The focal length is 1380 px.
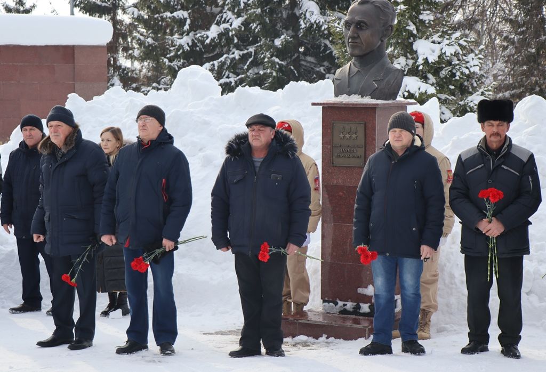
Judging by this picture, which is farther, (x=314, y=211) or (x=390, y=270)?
(x=314, y=211)

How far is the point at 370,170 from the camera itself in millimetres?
10477

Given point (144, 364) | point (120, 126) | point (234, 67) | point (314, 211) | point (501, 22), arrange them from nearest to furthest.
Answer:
point (144, 364), point (314, 211), point (120, 126), point (501, 22), point (234, 67)

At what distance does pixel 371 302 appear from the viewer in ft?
39.7

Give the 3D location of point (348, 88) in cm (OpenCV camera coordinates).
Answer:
(68, -88, 1241)

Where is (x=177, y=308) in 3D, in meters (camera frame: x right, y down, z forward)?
(-1.00, 1.29, 14.49)

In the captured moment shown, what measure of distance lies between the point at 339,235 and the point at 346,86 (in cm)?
135

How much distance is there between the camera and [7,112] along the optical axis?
28077 mm

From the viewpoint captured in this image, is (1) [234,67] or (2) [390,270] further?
(1) [234,67]

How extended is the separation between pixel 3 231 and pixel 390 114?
5.96m

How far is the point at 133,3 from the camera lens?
4942cm

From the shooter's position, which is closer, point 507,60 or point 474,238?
point 474,238

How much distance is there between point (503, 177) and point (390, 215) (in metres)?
0.88

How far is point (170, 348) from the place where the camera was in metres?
10.5

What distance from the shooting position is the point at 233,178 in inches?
407

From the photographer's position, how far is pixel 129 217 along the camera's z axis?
34.1 feet

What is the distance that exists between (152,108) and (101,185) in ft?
2.78

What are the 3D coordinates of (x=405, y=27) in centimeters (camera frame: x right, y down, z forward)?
(282, -338, 2939)

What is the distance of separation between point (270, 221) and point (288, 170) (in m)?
0.42

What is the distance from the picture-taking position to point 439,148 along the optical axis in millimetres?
17964

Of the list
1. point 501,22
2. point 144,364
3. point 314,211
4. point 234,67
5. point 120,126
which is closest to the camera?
point 144,364

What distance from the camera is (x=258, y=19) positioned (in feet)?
131

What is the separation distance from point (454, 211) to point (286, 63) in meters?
30.5
